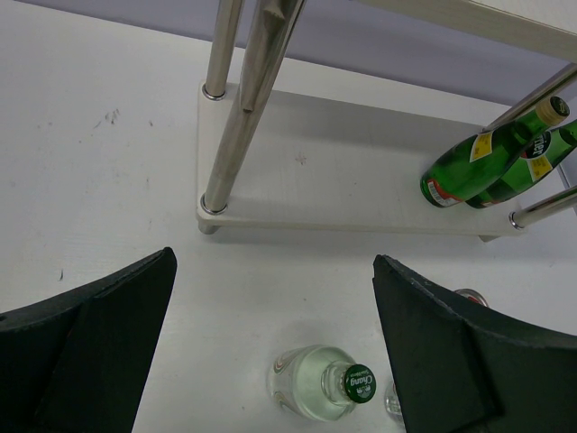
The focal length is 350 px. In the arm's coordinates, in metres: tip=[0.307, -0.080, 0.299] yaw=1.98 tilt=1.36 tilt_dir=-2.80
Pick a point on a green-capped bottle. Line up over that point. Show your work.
Green-capped bottle: pixel (467, 169)
Where the gripper would land: (199, 342)
Offset right in the image: about 0.280 m
Offset up in the image: about 0.198 m
Image right, in the arm's axes = (cos(yaw), sin(yaw)) = (cos(1.98), sin(1.98)) = (-0.398, 0.917)
Image up, in the arm's axes = (-sin(yaw), cos(yaw)) = (-0.917, -0.398)
Move = offset right * image right + offset up * image up = 0.280 * (-0.398, 0.917) + 0.198 * (-0.917, -0.398) = (-0.293, 0.178) m
New position = tip + move = (0.307, -0.080) + (-0.293, 0.178) = (0.014, 0.098) m
Length of the move = sqrt((-0.293)^2 + 0.178^2) = 0.343 m
Already lined up (within 0.02 m)? 0.343 >= 0.02, so no
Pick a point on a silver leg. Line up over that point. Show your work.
Silver leg: pixel (227, 18)
Where the gripper would land: (199, 342)
Offset right in the image: about -0.029 m (measured parallel to the ground, though from here the point appears right of the landing spot)
Offset up in the image: about 0.286 m
Image right, in the arm's axes = (cos(yaw), sin(yaw)) = (cos(1.98), sin(1.98)) = (-0.398, 0.917)
Image up, in the arm's axes = (-sin(yaw), cos(yaw)) = (-0.917, -0.398)
Move = offset right * image right + offset up * image up = -0.029 * (-0.398, 0.917) + 0.286 * (-0.917, -0.398) = (-0.251, -0.140) m
New position = tip + move = (0.307, -0.080) + (-0.251, -0.140) = (0.056, -0.220) m
Length of the move = sqrt((-0.251)^2 + (-0.140)^2) = 0.287 m
Already lined up (within 0.02 m)? 0.287 >= 0.02, so no
